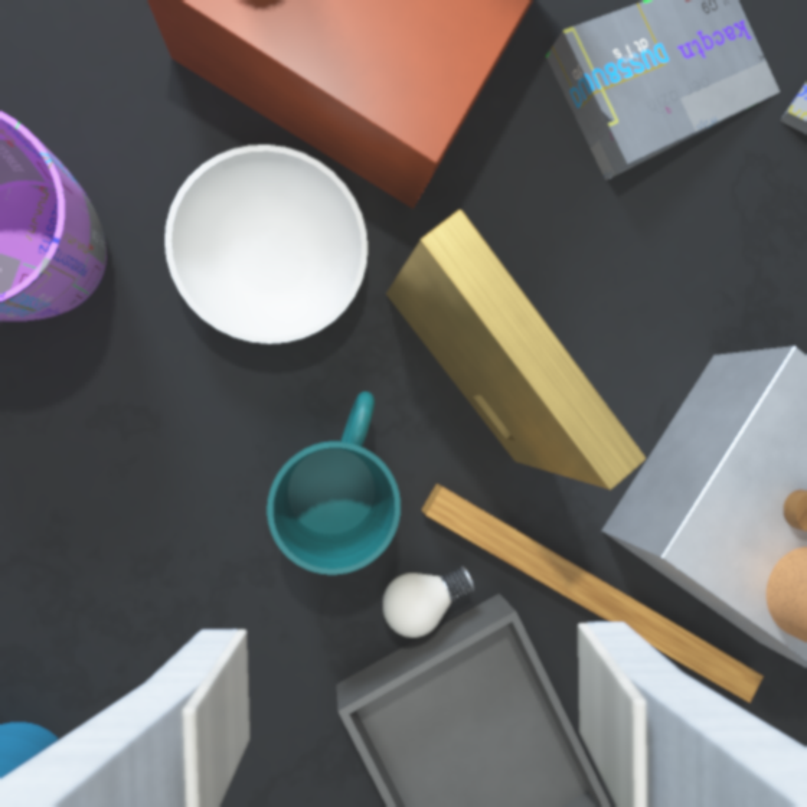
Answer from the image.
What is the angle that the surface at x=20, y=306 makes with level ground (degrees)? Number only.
89

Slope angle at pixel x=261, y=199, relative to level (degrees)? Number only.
29

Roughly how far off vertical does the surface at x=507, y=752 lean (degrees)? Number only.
90

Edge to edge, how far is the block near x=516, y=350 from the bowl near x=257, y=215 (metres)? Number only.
0.018

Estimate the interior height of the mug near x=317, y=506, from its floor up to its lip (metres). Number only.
0.060

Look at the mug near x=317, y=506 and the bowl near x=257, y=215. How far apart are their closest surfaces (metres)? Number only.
0.045

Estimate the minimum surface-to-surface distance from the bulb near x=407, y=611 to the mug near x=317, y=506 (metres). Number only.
0.035

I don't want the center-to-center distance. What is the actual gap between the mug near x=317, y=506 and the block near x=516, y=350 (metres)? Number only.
0.051

